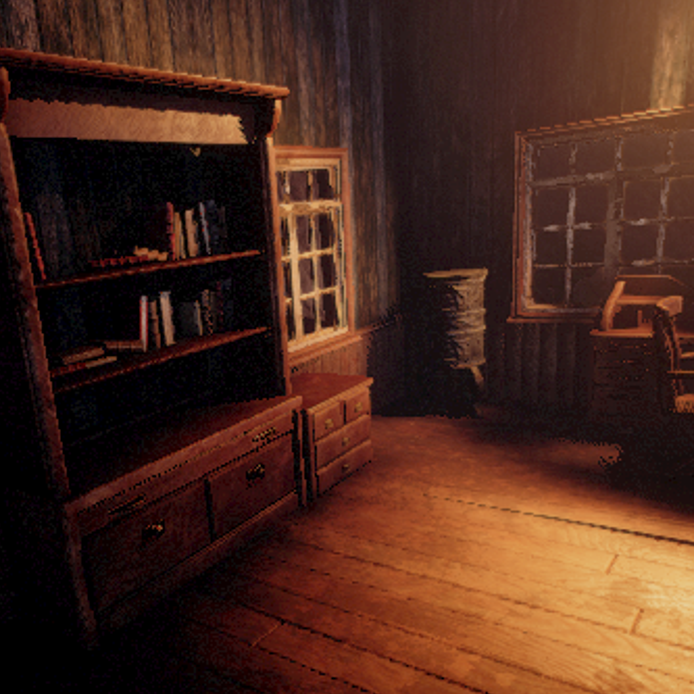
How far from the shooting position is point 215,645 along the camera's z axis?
3.04 metres

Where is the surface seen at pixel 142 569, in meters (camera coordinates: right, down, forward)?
(-1.08, 1.18, 3.28)

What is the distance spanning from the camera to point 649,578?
3672 millimetres

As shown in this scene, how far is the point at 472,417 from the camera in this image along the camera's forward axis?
6488 millimetres

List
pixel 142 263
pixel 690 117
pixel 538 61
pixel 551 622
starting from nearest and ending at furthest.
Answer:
pixel 551 622 → pixel 142 263 → pixel 690 117 → pixel 538 61

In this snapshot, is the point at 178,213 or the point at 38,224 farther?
the point at 178,213

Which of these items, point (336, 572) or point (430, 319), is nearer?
point (336, 572)

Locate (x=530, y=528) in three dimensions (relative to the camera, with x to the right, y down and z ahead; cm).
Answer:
(108, 113, 424)

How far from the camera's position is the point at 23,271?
2683mm

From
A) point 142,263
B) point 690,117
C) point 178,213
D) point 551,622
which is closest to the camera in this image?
point 551,622

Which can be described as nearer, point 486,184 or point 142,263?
point 142,263

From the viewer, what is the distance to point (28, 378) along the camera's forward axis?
276 centimetres

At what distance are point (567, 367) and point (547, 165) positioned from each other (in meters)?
10.7

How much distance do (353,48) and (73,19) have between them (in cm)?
307

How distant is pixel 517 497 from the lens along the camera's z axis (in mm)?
4683

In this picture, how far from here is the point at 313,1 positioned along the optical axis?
558cm

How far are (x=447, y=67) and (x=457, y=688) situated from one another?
5.51 meters

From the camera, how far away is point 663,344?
190 inches

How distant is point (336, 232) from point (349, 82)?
4.19ft

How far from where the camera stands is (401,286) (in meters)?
7.24

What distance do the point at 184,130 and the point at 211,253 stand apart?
81cm

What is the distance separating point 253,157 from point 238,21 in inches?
47.3

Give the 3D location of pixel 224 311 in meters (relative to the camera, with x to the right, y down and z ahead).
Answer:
(-0.83, -0.22, 4.38)
